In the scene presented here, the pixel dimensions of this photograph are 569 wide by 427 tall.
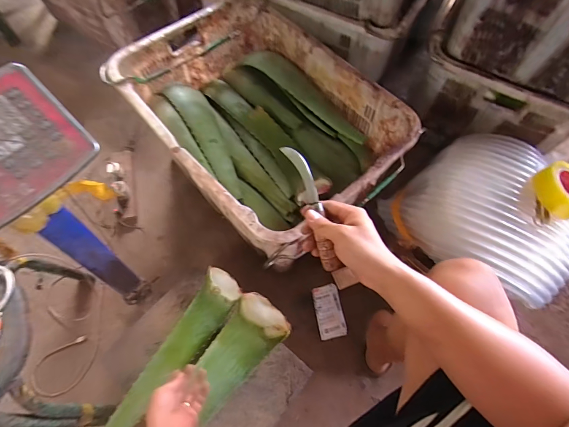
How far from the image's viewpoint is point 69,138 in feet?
1.529

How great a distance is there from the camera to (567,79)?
753 mm

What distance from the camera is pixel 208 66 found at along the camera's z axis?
1059 mm

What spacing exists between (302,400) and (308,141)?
2.202ft

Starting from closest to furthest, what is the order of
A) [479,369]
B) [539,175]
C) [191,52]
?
1. [479,369]
2. [539,175]
3. [191,52]

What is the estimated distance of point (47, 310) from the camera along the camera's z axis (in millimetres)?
898

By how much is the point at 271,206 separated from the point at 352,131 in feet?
1.023

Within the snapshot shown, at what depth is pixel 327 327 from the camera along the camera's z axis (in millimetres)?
885

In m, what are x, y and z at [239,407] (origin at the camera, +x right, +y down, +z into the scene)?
(-0.098, 0.425, 0.702)

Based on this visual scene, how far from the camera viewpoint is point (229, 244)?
3.287 ft

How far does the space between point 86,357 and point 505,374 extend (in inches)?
37.11

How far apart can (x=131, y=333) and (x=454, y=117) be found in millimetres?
1088

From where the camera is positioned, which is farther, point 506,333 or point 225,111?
point 225,111

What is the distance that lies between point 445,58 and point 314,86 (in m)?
0.353

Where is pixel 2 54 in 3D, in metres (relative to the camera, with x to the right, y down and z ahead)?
(-1.215, -0.682, 1.454)

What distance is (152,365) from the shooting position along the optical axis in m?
0.723

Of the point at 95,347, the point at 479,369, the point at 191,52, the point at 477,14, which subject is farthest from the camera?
the point at 191,52

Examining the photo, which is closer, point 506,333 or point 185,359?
point 506,333

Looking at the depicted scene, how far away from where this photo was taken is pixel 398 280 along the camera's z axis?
0.371 metres

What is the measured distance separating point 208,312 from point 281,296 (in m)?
0.227

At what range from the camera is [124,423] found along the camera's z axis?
674 millimetres

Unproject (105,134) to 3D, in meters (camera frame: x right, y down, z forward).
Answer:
(-0.634, -0.277, 1.179)
